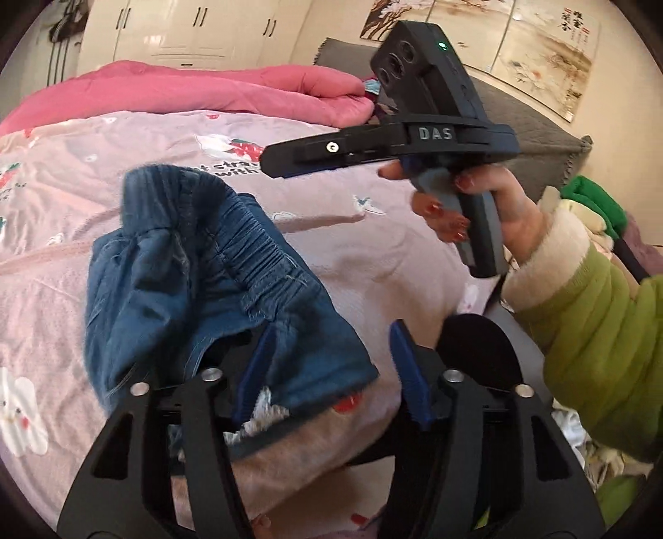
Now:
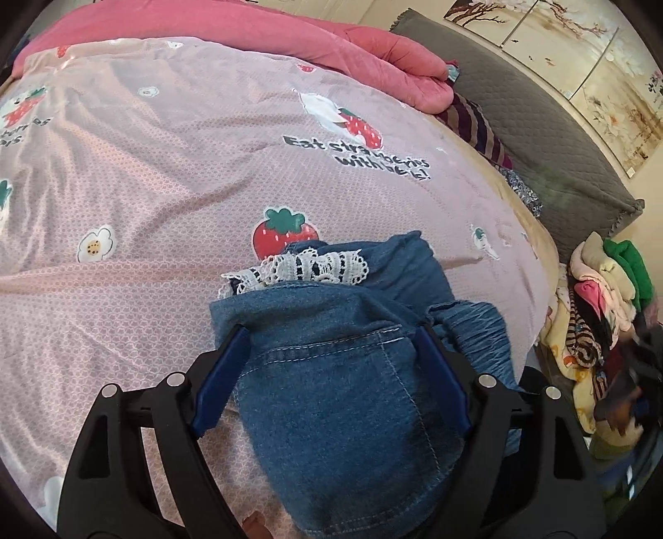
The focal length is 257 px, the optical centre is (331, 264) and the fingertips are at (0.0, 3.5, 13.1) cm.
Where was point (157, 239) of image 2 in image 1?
[86, 235]
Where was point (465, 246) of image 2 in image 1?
[339, 209]
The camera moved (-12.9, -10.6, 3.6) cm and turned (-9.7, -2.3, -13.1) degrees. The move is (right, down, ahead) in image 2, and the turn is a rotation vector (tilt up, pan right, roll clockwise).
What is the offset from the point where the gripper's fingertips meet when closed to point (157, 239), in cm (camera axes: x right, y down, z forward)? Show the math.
In image 1: (86, 235)
Lens distortion: too large to triangulate
Depth ≈ 14.5 cm
Right of the camera ≈ -11.9 cm
Down from the camera ≈ -1.7 cm
From the fingertips = (right, down, depth) - fingertips = (-11.9, -1.7, 14.5) - (0.0, 3.5, 13.1) = (-11.9, -5.2, 1.4) cm
Is that point where the fingertips would close? no
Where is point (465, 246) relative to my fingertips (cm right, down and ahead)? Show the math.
In image 1: (339, 209)
Lens distortion: too large to triangulate
Depth ≈ 31.0 cm
Right of the camera ≈ 18.0 cm
Down from the camera ≈ -2.5 cm
From the fingertips = (right, down, depth) - fingertips = (18.0, -2.5, 31.0) - (0.0, 3.5, 13.1) = (18.0, -6.0, 17.9) cm
Is that point where the fingertips would close? no
